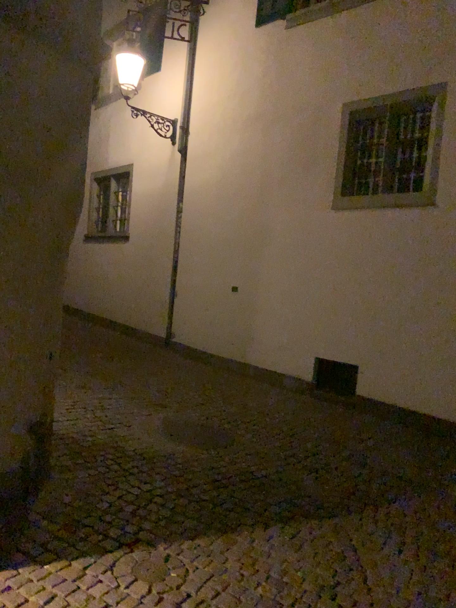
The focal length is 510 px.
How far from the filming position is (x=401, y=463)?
444cm

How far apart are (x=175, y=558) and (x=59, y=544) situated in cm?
63

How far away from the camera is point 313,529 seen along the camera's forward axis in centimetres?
320

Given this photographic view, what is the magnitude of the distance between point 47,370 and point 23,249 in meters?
0.79

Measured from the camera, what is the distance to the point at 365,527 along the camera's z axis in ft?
10.9

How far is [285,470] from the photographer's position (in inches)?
162

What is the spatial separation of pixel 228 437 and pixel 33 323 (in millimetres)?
2330

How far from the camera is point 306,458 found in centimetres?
442

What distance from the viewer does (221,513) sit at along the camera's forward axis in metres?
3.27

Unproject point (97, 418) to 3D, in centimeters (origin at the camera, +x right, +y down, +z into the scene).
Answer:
(-120, 111, 466)

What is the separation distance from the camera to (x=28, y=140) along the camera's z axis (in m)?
2.97

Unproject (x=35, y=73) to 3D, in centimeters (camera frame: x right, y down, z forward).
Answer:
(-112, -131, 296)

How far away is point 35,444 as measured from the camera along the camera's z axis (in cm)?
322

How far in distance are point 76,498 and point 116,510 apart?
28cm

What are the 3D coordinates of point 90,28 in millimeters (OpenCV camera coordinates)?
(-899, -1765, 3316)

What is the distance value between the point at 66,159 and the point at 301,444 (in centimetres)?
324

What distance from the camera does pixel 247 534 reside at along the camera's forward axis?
3.05 meters
